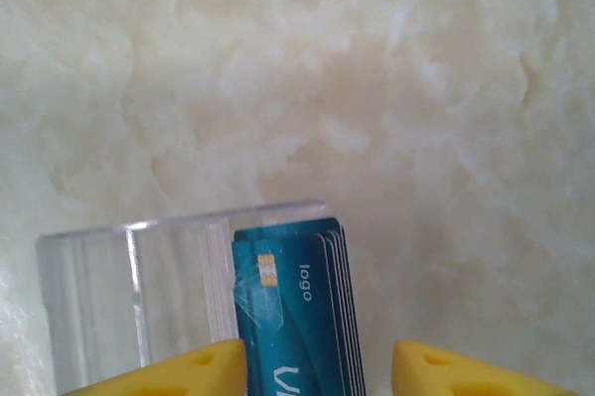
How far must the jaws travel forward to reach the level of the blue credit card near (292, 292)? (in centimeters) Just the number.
3.5

